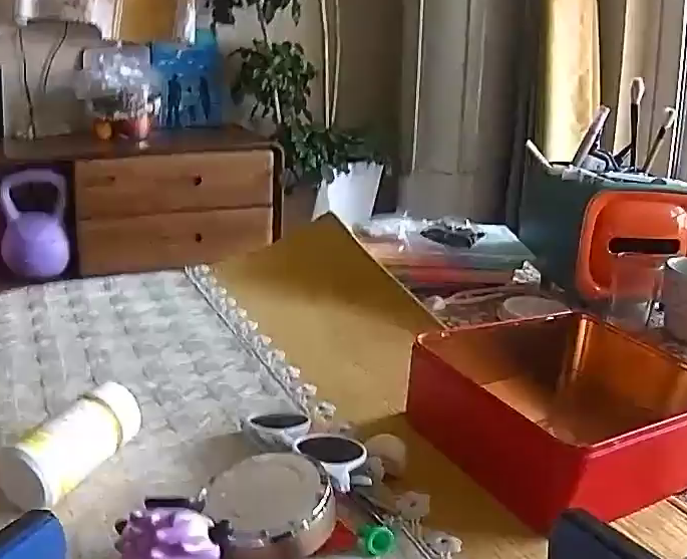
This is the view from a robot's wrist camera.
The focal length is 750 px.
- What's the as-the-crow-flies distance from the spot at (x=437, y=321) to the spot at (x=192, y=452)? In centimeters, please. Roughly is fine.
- My estimate is 31 centimeters.
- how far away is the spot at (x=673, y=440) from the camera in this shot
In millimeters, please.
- Close to 443 millimeters.
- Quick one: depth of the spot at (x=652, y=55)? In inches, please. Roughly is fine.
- The camera is 70 inches from the spot at (x=652, y=55).
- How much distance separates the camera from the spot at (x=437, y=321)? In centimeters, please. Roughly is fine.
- The depth is 72 centimeters.
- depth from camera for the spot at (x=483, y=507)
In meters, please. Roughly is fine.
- I'd estimate 0.45 meters.
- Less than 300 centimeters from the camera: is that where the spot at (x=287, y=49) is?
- Yes
